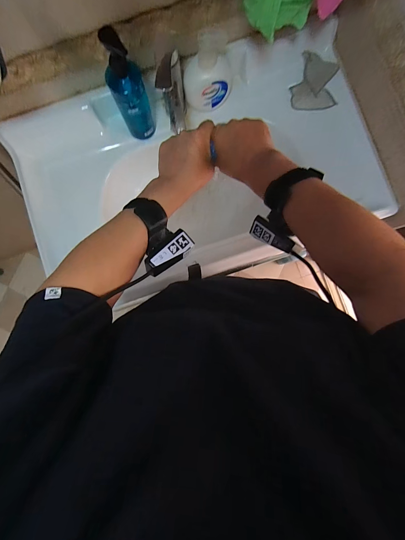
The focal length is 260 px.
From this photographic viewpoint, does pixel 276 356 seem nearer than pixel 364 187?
Yes

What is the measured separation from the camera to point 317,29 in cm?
58.0

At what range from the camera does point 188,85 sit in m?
0.558

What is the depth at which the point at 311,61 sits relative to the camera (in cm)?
60.0

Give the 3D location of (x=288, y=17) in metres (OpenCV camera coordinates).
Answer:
(0.156, -0.455, 0.465)

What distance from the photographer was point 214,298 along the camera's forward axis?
382 millimetres

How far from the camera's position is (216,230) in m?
0.756

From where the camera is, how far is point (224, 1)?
0.492 m

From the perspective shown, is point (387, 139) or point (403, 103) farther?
point (387, 139)

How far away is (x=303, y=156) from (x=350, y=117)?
125 mm

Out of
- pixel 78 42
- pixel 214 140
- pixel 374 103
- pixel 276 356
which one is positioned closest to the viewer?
pixel 276 356

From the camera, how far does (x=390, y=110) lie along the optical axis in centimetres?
52.4

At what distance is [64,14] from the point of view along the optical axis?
16.33 inches

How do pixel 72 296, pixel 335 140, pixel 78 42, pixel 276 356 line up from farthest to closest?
1. pixel 335 140
2. pixel 78 42
3. pixel 276 356
4. pixel 72 296

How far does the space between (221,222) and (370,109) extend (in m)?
0.426

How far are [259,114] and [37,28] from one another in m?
0.471

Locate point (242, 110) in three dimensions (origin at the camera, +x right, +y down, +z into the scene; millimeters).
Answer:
(98, -394, 637)

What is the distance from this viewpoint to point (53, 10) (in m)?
0.405

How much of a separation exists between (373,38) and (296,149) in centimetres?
23.3

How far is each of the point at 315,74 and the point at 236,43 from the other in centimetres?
20.1

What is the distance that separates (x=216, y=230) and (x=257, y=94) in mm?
348

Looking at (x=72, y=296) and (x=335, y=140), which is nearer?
(x=72, y=296)

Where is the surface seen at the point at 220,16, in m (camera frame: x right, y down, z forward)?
(0.035, -0.500, 0.508)
